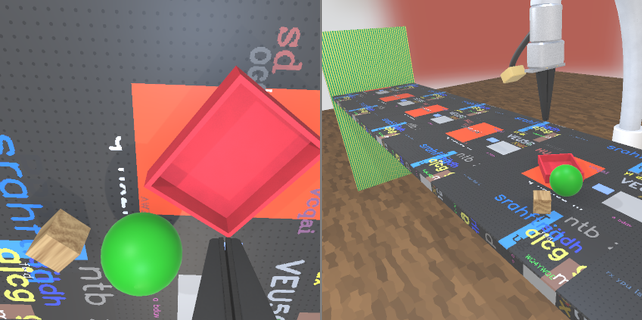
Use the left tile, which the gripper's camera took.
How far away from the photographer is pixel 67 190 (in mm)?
273

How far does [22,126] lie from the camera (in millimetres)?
245

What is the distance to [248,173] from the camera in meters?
0.24

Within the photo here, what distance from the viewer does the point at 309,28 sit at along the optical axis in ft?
0.62

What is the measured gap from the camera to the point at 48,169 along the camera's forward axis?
0.863 feet

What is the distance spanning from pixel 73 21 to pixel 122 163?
0.351 feet

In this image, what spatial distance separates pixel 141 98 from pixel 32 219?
15.9 centimetres

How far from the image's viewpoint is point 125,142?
244 millimetres

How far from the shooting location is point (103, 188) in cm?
26.9

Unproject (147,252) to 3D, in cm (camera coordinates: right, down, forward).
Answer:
(-0.9, 6.8, 22.5)

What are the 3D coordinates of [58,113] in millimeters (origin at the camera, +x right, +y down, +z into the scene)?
(-74, -34, 237)

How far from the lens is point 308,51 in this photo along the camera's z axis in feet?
0.64

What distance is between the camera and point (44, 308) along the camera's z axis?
36.3cm

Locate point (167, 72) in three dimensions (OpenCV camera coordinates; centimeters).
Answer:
(0.6, -6.0, 21.3)
